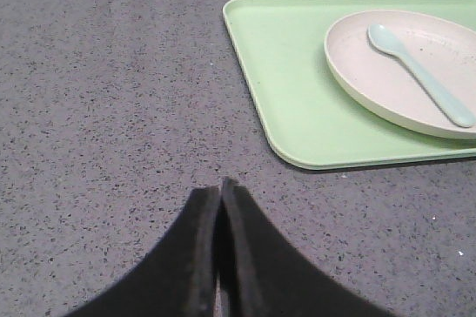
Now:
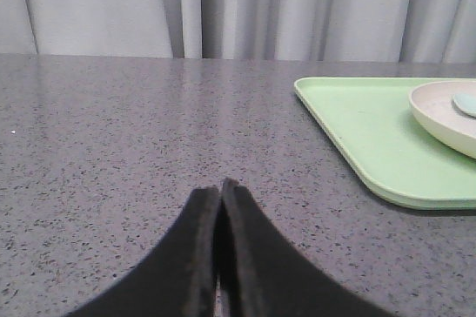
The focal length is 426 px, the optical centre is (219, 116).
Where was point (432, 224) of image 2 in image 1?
[318, 183]
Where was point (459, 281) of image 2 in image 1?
[326, 241]
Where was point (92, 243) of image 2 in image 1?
[29, 226]
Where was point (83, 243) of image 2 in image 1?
[20, 227]
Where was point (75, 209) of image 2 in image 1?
[9, 188]
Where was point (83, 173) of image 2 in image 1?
[12, 142]
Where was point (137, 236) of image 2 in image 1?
[69, 215]
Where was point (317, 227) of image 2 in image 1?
hidden
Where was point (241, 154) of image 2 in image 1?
[165, 108]
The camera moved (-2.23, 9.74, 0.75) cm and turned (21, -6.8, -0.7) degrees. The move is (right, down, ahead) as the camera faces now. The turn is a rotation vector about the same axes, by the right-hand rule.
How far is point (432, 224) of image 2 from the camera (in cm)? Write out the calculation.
Match in image 1: (318, 183)
Lens distortion: small
Without the rotation = (318, 183) rotated by (-21, 6.8, 0.7) degrees = (390, 370)
Disparity in y = 370 - 224 = 146 px
Pixels from centre = 370 - 116 = 254 px
Depth = (focal length * move down - pixels from centre * move ahead) / disparity = (426 * 9.74 - 254 * 0.75) / 146 = (4149.24 - 190.5) / 146 = 3958.74 / 146 = 27.1 cm
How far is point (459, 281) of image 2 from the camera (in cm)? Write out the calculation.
Match in image 1: (326, 241)
Lens distortion: small
Without the rotation = (326, 241) rotated by (-21, 6.8, 0.7) degrees = (409, 455)
Disparity in y = 455 - 281 = 174 px
Pixels from centre = 455 - 116 = 339 px
Depth = (focal length * move down - pixels from centre * move ahead) / disparity = (426 * 9.74 - 339 * 0.75) / 174 = (4149.24 - 254.25) / 174 = 3894.99 / 174 = 22.4 cm
